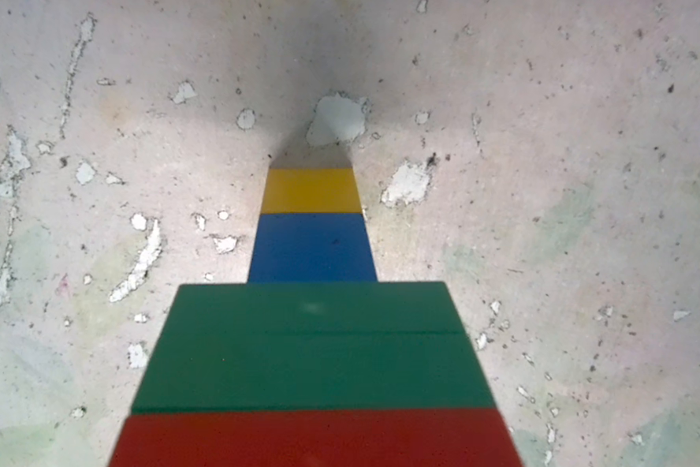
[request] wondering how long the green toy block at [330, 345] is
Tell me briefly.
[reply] around 5.3 centimetres
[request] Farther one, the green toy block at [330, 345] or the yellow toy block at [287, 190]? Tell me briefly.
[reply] I'd go with the yellow toy block.
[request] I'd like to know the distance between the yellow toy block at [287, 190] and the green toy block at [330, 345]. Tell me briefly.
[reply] Around 8.7 centimetres, point to point.
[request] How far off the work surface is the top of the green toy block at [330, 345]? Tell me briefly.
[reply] It reaches 11.8 centimetres.
